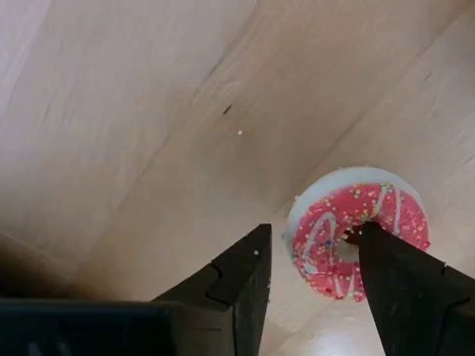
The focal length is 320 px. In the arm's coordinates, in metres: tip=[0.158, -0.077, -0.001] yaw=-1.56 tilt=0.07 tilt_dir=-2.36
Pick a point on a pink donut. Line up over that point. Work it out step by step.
Pink donut: pixel (359, 194)
Going straight down, the gripper lands at: (305, 237)
Error right in the picture ~ 0.016 m
Error up in the picture ~ 0.017 m
Picture right, in the arm's axes = (cos(yaw), sin(yaw)) = (cos(-1.56), sin(-1.56)) = (0.011, -1.000)
Picture up, in the arm's axes = (-sin(yaw), cos(yaw)) = (1.000, 0.011)
Move = error right * picture right + error up * picture up = 0.016 * (0.011, -1.000) + 0.017 * (1.000, 0.011) = (0.017, -0.016) m
Target = tip + move = (0.158, -0.077) + (0.017, -0.016) = (0.175, -0.093) m
Length of the move = sqrt(0.017**2 + (-0.016)**2) = 0.023 m
Lined up already (within 0.02 m)? 0.023 >= 0.02, so no
